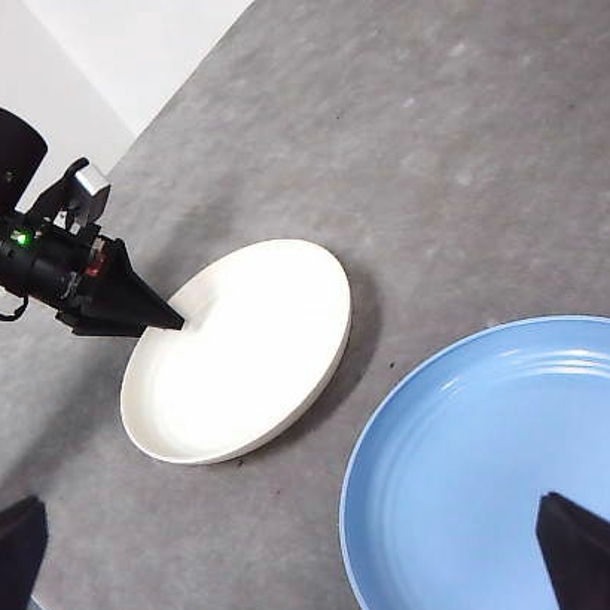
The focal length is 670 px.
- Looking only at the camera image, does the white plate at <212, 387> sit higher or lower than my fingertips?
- In the camera image, the white plate at <212, 387> appears higher than the fingertips.
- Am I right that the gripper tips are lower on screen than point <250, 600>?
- No.
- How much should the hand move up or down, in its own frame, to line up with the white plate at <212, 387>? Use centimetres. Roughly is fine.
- It's 13 centimetres down in the gripper's frame.
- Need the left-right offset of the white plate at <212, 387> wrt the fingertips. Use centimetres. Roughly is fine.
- It's 6 centimetres left.
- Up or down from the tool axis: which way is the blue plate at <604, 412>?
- Go down.
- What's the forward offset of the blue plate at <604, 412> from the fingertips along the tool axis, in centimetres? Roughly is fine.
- 20 centimetres or so.
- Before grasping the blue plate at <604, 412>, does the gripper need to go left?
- no
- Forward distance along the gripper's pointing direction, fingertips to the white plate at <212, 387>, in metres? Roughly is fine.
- Approximately 0.36 metres.
